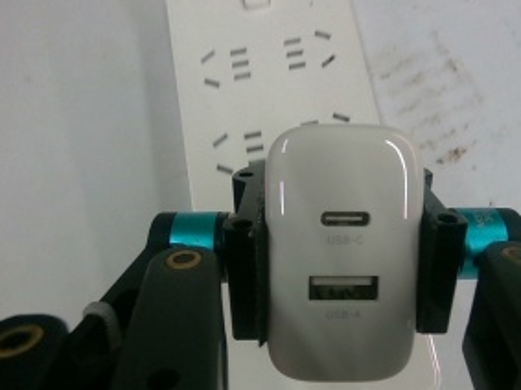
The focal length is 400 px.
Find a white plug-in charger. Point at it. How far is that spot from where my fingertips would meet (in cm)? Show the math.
Where the fingertips would meet: at (327, 240), depth ≈ 11.2 cm
White plug-in charger: at (343, 168), depth ≈ 9.1 cm
Forward = object depth - fingertip depth = 9.1 - 11.2 = -2.1 cm
Right of the fingertips ≈ 0.2 cm
Down from the fingertips ≈ -1.8 cm
Total distance = sqrt(forward^2 + right^2 + down^2) = sqrt((-2.1)^2 + 0.2^2 + (-1.8)^2) = 2.8 cm
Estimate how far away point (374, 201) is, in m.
0.09
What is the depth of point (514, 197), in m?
0.20
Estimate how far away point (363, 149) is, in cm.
9.1
